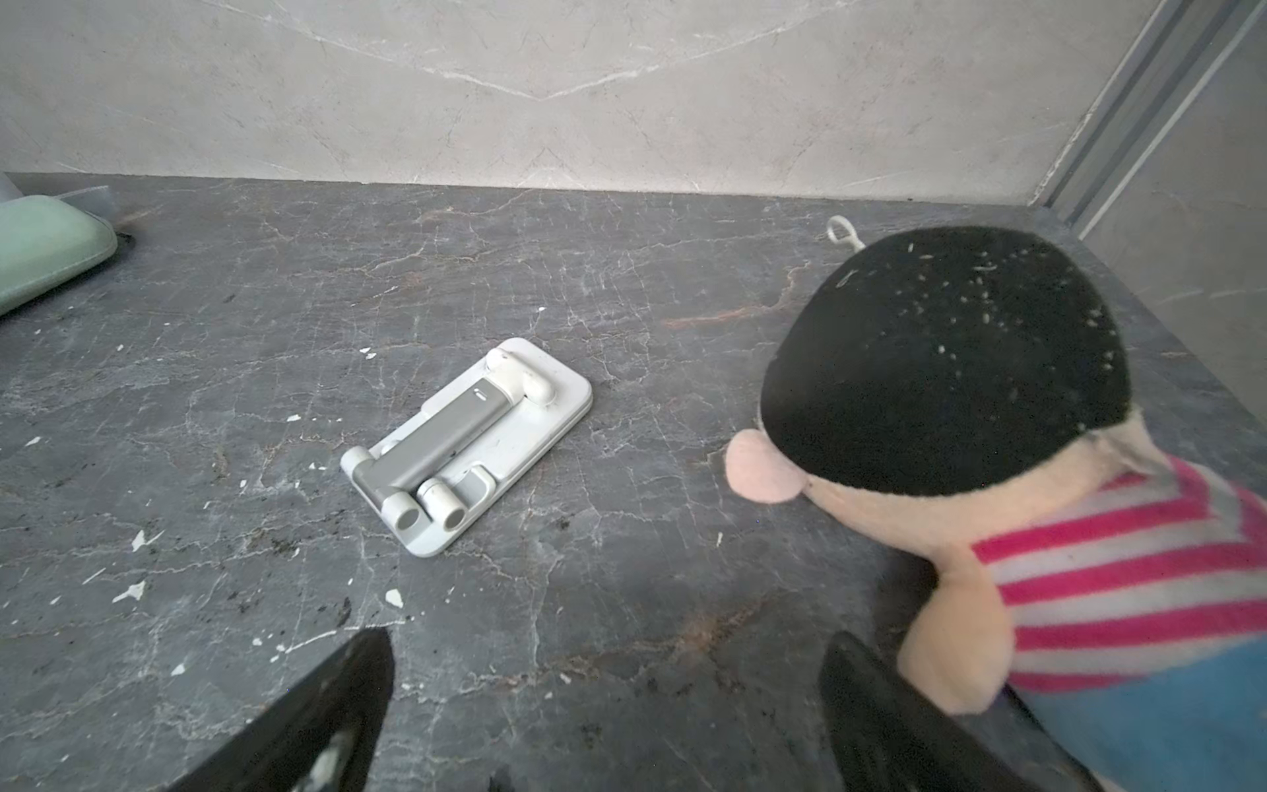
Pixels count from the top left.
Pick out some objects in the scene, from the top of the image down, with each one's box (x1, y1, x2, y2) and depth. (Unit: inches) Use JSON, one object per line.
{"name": "plush doll", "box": [726, 227, 1267, 792], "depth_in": 5.1}
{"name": "white foldable phone stand", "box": [341, 338, 593, 557], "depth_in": 7.6}

